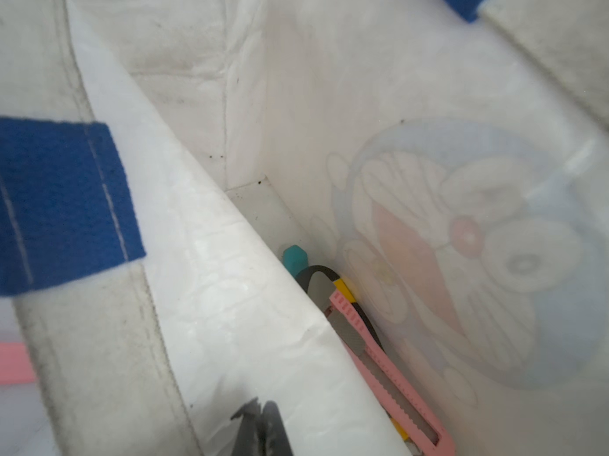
[request] Would a 0.04 m advance along the gripper axis move the fingertips beyond the level of the pink cutter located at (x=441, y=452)?
[reply] no
[request] The pink cutter left or right of gripper?
[reply] right
